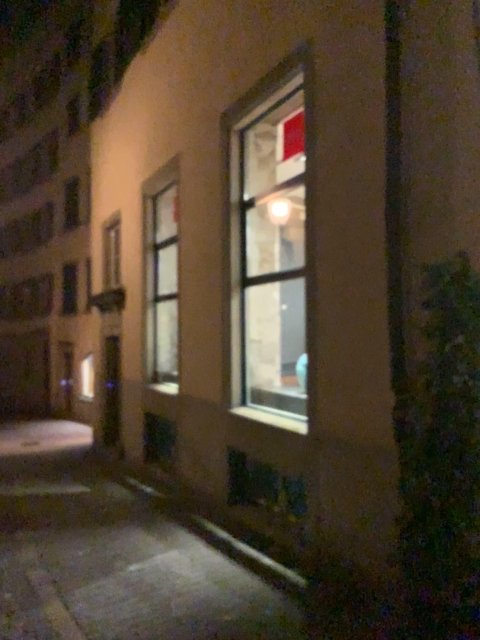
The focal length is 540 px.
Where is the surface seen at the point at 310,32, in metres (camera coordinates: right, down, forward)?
(0.58, -2.30, 4.45)

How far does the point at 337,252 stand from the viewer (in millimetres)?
4164

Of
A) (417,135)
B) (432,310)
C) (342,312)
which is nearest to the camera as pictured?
(432,310)

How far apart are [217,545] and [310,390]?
1.61 metres

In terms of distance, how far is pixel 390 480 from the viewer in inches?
147

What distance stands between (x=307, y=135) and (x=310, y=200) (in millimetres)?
540

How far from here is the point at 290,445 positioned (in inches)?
189

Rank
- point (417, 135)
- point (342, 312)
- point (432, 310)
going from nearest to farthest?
1. point (432, 310)
2. point (417, 135)
3. point (342, 312)

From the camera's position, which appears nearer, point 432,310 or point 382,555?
point 432,310

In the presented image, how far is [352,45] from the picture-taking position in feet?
13.3

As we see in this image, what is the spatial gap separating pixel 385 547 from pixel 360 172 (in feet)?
8.74

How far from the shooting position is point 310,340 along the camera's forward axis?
4.52 meters

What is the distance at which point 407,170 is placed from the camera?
3.59 m

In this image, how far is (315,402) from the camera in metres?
4.45

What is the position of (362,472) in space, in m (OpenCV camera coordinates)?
(0.89, 1.15, 3.90)

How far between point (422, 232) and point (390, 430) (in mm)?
1320

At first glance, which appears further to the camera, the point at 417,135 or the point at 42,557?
the point at 42,557

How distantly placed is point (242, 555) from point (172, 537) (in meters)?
0.80

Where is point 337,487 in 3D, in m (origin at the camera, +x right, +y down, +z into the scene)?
(0.75, 1.33, 4.14)

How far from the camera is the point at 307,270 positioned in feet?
15.0

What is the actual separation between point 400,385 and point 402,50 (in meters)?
2.23

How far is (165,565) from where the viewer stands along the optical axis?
438cm
